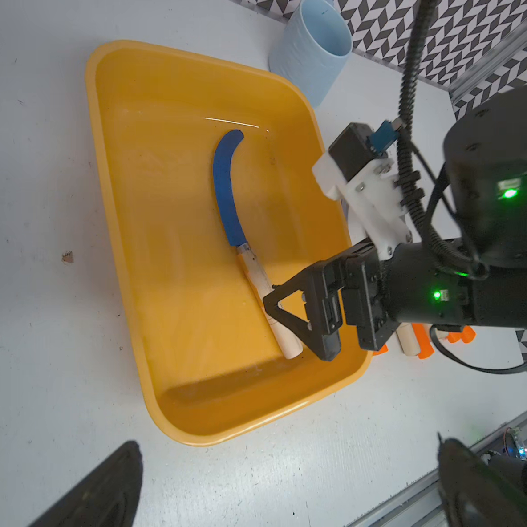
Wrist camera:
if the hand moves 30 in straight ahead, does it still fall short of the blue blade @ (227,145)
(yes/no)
no

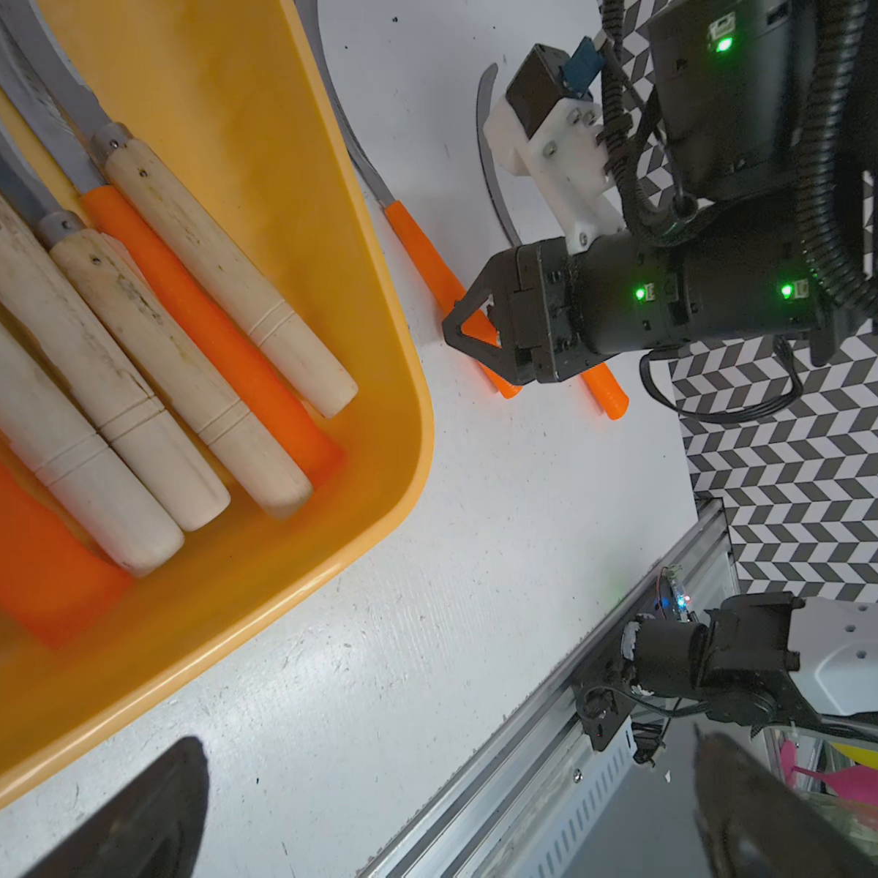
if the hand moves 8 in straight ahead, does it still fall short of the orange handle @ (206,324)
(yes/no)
no

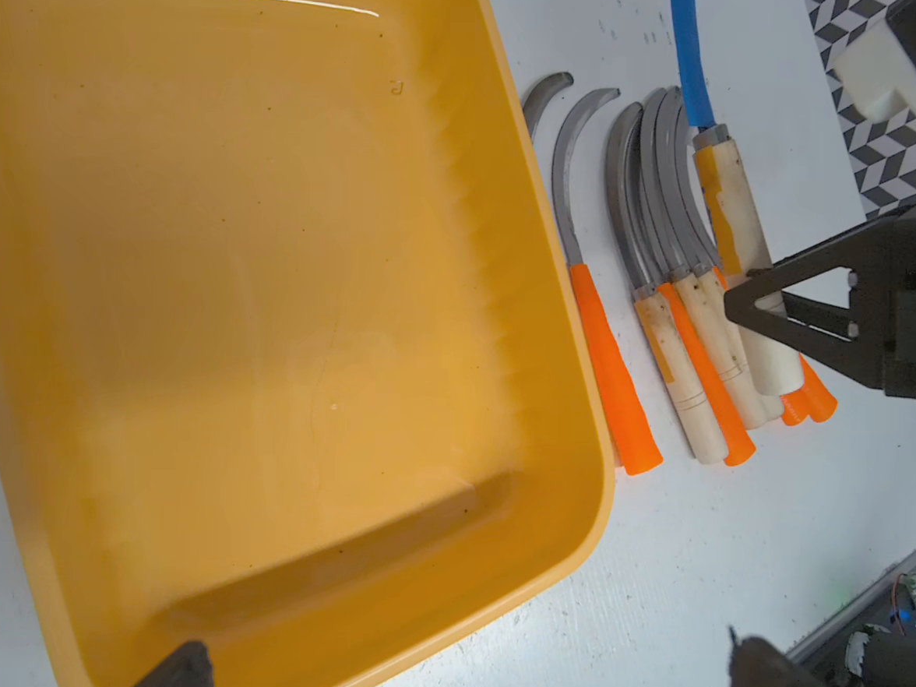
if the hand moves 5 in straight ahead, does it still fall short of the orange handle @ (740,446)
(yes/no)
yes

